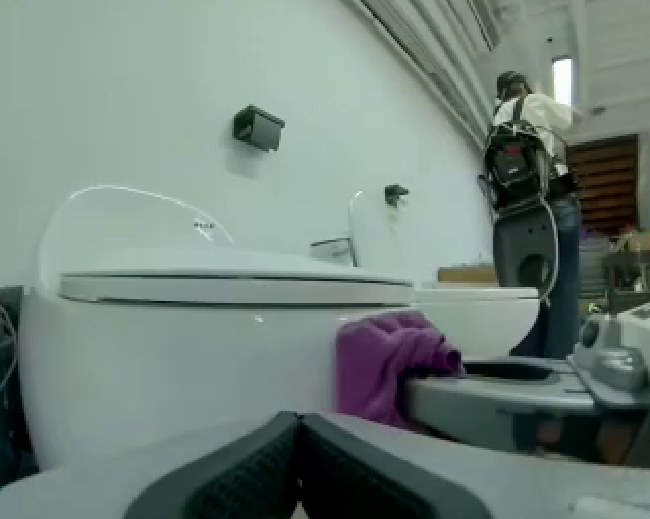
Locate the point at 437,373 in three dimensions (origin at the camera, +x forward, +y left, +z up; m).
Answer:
(0.169, -0.066, -0.066)

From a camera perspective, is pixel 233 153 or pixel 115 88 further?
pixel 233 153

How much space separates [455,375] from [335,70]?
1.91 meters

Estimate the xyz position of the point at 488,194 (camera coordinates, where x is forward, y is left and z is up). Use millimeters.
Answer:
(1441, -815, 326)

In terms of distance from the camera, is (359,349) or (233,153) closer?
(359,349)

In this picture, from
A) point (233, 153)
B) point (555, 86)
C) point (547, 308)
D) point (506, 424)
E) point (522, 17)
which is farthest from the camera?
point (555, 86)

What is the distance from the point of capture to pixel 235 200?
108.4 centimetres

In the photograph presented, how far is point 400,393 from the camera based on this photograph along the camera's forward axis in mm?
171

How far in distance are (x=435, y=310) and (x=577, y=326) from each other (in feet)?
2.97

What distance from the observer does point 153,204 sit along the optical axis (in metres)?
0.56

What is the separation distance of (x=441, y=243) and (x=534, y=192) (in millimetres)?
1456

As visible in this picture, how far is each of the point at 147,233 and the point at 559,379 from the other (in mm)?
616

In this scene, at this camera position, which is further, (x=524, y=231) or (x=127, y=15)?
(x=524, y=231)

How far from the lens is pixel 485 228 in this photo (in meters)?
4.25

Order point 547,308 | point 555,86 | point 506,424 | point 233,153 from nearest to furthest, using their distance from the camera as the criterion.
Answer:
point 506,424 → point 233,153 → point 547,308 → point 555,86

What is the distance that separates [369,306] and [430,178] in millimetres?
2715

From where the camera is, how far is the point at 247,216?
112.2 centimetres

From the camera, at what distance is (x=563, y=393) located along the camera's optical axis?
0.13 metres

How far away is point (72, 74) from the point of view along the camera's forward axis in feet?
2.14

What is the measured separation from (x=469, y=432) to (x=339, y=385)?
0.08 m

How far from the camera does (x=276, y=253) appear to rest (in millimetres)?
1215

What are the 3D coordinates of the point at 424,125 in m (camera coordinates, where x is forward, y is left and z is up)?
(2.700, -0.940, 1.252)

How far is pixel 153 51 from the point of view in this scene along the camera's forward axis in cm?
84.8
